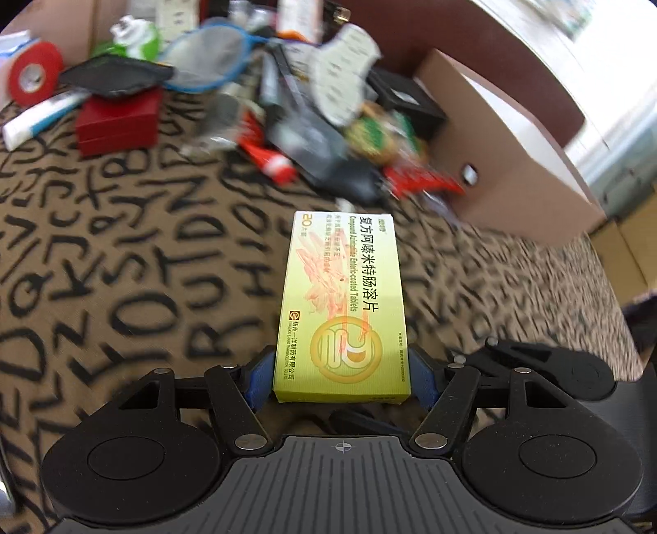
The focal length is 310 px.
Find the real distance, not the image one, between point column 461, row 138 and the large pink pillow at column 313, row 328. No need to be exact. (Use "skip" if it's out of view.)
skip
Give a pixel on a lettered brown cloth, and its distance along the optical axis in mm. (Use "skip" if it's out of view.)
column 123, row 287, 142 mm
